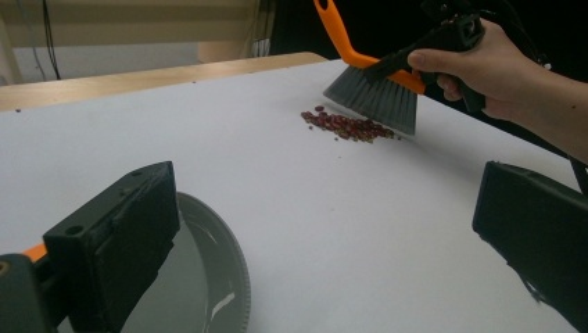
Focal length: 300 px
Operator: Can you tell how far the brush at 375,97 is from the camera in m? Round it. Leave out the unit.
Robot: 0.43
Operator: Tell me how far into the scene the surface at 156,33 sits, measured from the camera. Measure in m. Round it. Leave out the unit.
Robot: 1.46
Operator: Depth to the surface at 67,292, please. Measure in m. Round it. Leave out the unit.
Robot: 0.06
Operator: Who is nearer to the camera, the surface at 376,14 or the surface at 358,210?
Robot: surface at 358,210
